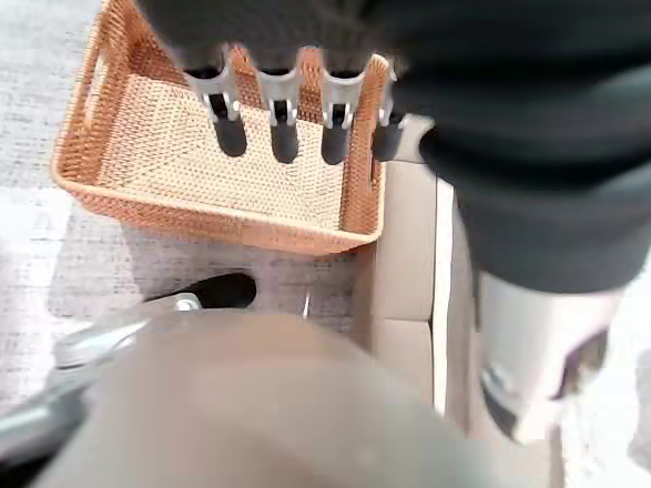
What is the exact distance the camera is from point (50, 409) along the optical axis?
0.15 meters

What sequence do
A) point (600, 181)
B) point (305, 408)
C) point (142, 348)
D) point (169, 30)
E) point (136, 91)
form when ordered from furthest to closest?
point (136, 91) → point (142, 348) → point (305, 408) → point (169, 30) → point (600, 181)

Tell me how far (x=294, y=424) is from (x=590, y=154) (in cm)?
9.8

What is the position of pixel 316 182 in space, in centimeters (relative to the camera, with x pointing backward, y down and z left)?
(-60.7, -10.7, 1.5)

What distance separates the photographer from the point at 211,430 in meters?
0.09

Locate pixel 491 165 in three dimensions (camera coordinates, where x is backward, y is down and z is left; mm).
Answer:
(-61, -14, -29)

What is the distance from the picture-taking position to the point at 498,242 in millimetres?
71

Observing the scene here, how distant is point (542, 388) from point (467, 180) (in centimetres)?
8.2

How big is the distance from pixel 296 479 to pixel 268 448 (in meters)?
0.01

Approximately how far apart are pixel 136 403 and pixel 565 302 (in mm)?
159

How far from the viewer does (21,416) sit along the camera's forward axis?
0.15 metres

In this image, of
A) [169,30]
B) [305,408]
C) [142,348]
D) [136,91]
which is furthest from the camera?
[136,91]

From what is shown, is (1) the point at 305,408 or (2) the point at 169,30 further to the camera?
(1) the point at 305,408

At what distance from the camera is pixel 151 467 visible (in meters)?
0.11

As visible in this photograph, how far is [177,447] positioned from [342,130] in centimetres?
14.6

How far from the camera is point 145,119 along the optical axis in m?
0.54

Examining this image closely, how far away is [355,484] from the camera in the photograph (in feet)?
0.31

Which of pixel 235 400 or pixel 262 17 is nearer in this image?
pixel 262 17

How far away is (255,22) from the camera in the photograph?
7.1 cm

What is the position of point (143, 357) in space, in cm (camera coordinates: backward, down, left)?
(-18.2, 6.1, 9.8)

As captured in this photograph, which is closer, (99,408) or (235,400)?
(235,400)

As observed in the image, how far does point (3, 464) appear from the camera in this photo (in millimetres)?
125

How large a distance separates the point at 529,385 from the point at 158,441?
129 millimetres
